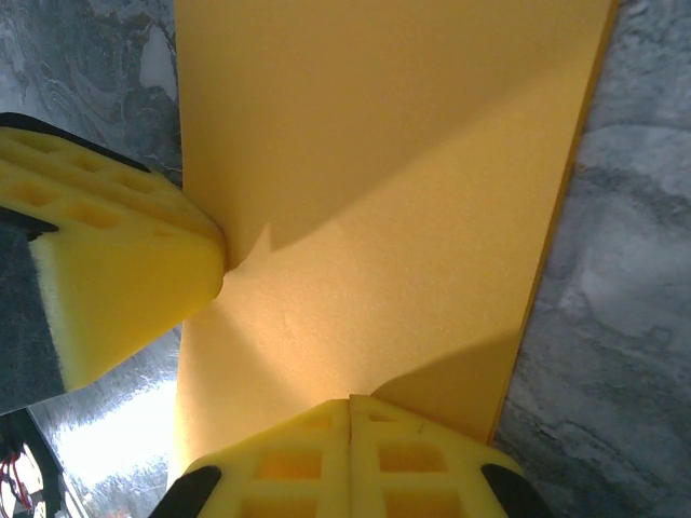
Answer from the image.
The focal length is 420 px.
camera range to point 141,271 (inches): 3
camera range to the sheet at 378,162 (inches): 3
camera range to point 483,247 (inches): 3
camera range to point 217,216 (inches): 5
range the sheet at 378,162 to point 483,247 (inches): 1
